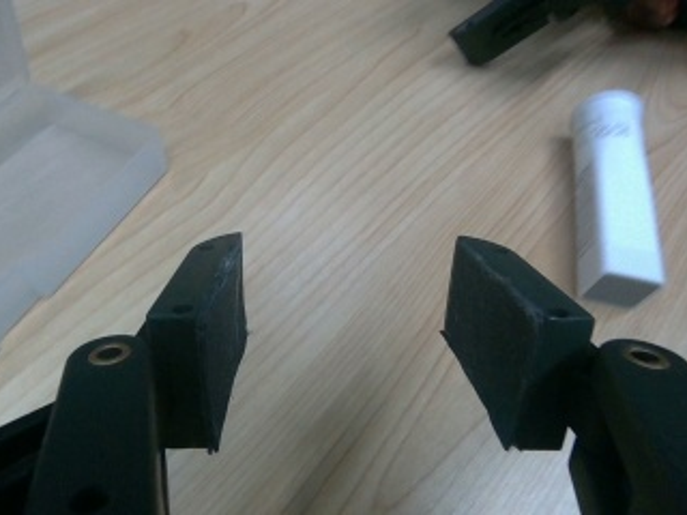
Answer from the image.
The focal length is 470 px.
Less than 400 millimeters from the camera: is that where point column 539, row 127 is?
yes
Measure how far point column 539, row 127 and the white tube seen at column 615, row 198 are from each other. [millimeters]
65
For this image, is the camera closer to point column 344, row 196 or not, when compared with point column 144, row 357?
no
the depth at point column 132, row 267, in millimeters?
164
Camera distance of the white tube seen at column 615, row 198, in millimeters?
169
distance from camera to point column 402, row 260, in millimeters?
174
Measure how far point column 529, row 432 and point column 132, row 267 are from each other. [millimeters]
140
